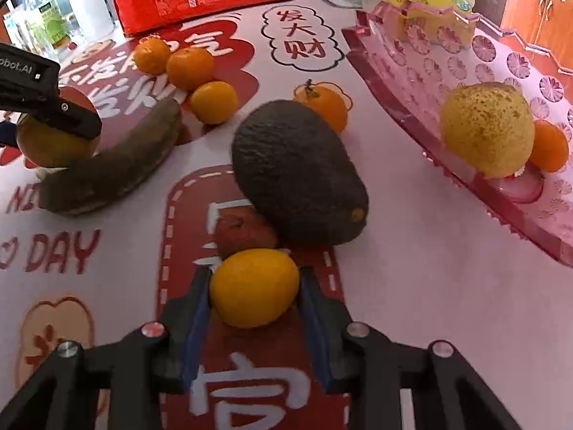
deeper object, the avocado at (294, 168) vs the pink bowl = pink bowl
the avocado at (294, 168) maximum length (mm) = 78
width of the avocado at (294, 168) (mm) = 52
